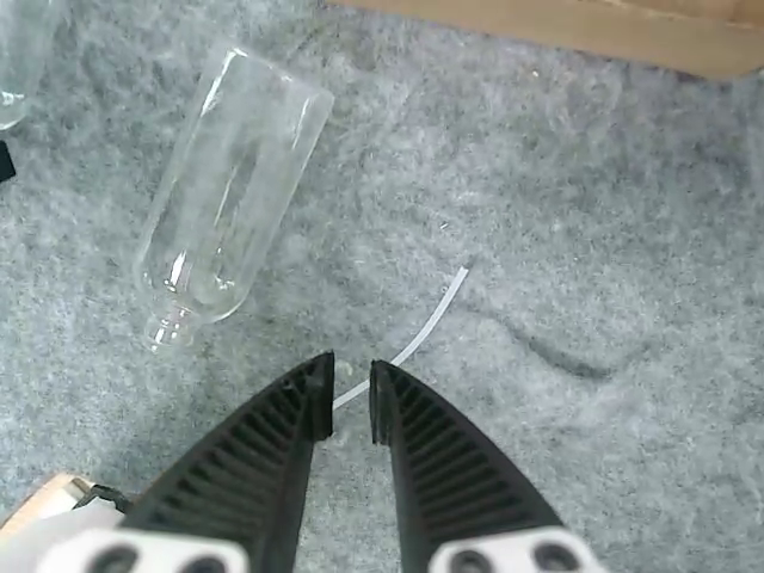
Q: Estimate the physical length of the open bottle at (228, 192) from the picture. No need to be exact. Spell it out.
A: twelve centimetres
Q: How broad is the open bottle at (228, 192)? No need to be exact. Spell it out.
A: five centimetres
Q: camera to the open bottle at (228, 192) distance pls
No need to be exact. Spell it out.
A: twenty-one centimetres
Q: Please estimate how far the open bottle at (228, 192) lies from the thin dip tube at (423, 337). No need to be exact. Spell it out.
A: ten centimetres
